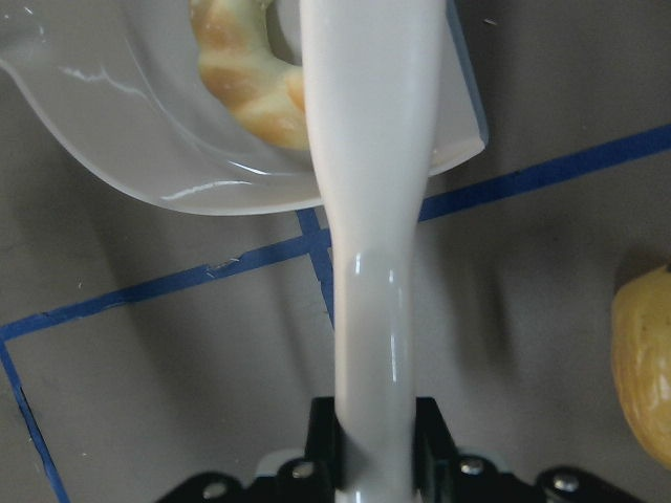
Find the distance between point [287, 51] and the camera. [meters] roughly 0.22 meters
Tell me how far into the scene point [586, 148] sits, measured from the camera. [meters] roughly 0.20 meters
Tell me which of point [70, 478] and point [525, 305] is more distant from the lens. point [70, 478]
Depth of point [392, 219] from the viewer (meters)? roughly 0.15 meters
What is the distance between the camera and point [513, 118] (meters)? roughly 0.21 meters
